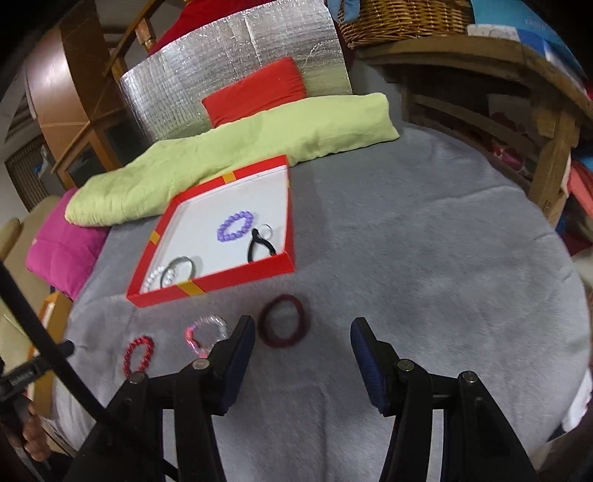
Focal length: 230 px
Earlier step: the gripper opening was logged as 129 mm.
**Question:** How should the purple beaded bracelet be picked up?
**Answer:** Grip it gently by a few beads and lift it slowly so its string isn't strained.

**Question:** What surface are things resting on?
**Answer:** A grey cloth-covered surface

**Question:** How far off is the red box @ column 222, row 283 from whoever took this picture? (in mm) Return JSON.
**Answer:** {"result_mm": 246}

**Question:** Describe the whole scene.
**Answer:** A shallow box with a red rim and white inside sits on a grey cloth, holding several bracelets and bands, with more loops lying in front of it. Behind it are a long yellow-green cushion, a red pillow and a silvery reflective sheet, with a magenta pillow to the left. Black gripper fingers reach in from the bottom.

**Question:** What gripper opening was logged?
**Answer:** 129 mm

